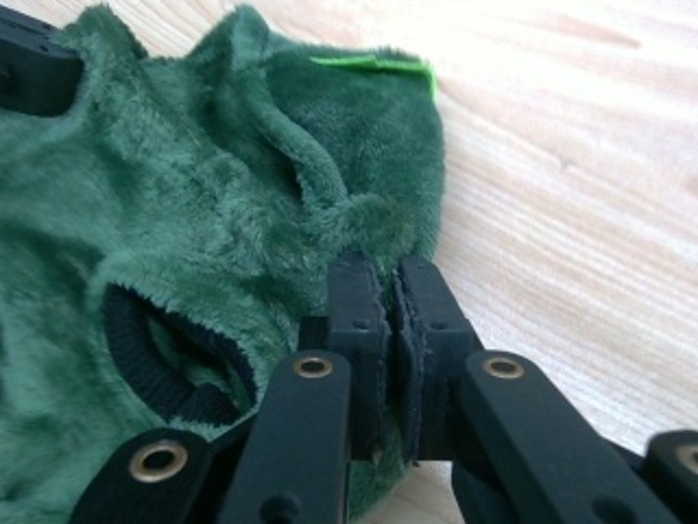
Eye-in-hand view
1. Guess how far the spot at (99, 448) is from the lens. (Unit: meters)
About 0.090m
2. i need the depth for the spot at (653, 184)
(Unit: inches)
About 5.9in
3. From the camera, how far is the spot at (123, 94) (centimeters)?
About 13.5cm
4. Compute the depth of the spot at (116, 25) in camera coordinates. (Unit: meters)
About 0.145m
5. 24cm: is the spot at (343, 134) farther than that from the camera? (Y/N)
N
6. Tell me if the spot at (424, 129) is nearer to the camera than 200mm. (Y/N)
Y
